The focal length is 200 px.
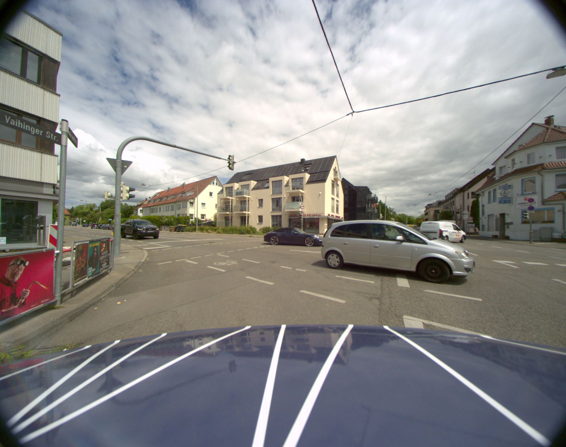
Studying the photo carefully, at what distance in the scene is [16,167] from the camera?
28.0ft

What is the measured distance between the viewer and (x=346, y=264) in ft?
20.2

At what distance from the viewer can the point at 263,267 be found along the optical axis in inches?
294

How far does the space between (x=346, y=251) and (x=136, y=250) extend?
11.4m

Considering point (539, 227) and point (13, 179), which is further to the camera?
point (539, 227)

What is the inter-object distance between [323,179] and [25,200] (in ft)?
87.0

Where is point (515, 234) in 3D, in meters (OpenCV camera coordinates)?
(26.23, 0.96, 22.58)

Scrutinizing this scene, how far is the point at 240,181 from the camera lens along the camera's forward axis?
38835mm

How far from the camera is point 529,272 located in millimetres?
6349

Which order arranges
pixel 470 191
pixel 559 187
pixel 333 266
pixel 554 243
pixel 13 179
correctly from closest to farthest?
pixel 333 266
pixel 13 179
pixel 554 243
pixel 559 187
pixel 470 191

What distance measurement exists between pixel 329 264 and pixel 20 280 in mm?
6476

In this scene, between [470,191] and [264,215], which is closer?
[264,215]

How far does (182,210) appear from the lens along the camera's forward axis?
48.2m

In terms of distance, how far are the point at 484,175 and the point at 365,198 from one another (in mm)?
25189

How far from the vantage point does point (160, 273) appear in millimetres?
6587

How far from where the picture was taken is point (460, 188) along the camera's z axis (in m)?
48.5

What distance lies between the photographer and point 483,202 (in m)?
31.0

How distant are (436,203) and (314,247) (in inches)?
3701

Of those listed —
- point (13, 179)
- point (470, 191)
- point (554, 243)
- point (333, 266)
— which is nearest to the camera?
point (333, 266)

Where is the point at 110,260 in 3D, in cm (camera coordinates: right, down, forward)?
(-507, 102, 580)

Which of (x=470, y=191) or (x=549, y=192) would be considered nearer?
(x=549, y=192)

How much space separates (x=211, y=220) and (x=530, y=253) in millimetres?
50521

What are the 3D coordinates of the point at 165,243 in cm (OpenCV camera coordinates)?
(-889, 132, 1486)
